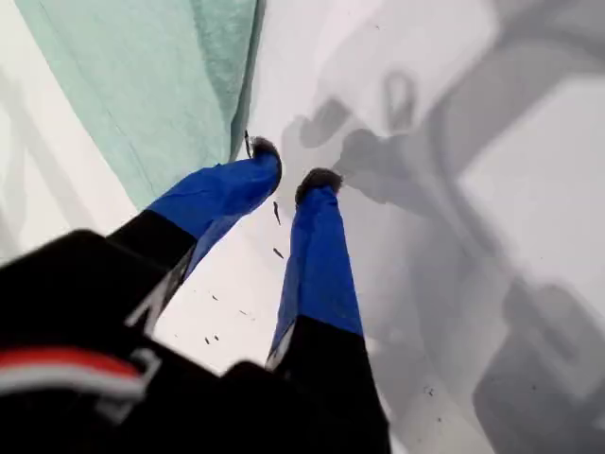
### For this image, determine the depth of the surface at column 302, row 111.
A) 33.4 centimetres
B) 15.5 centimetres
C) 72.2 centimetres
B

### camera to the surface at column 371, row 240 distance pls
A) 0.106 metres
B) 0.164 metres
B

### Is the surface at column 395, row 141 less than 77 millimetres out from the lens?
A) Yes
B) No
B

